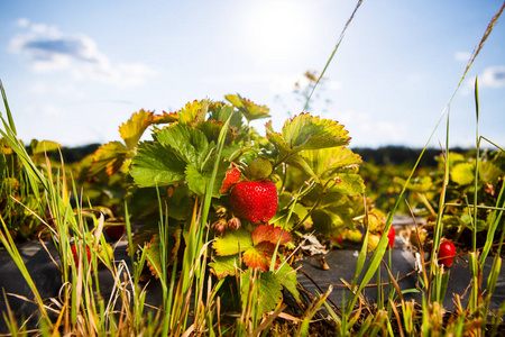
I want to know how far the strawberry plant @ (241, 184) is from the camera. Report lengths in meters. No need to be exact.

The strawberry plant @ (241, 184) lies at roughly 0.34 m from the camera.

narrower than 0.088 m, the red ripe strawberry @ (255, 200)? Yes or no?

Yes.

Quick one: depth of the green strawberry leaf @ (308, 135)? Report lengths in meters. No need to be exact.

The green strawberry leaf @ (308, 135) sits 0.34 m from the camera.

